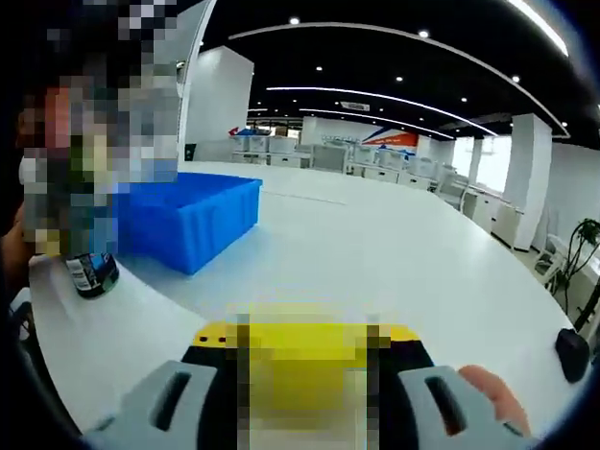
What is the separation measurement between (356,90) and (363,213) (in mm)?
5043

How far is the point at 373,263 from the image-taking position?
24.3cm

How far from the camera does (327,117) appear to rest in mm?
4949

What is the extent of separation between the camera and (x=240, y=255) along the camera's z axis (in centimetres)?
23.5

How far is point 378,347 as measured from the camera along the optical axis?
71mm

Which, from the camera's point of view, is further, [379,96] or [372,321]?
[379,96]

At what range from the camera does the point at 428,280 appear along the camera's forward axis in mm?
208

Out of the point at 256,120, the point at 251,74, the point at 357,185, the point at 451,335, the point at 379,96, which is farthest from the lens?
the point at 256,120

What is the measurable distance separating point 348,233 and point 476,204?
257.0cm

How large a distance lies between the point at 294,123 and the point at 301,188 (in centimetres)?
514.6

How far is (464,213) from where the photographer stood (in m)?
1.961

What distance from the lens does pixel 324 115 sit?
16.151ft

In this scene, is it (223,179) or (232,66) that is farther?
(232,66)

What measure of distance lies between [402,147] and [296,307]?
604.5 cm

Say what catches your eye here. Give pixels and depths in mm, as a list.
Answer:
- table (377, 262): 245 mm
- blue box (190, 220): 166 mm

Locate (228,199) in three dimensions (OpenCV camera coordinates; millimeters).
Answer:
(-80, -29, 218)

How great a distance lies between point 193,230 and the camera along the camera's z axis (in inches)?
6.83

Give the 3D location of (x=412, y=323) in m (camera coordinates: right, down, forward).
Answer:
(0.101, 0.090, 0.147)
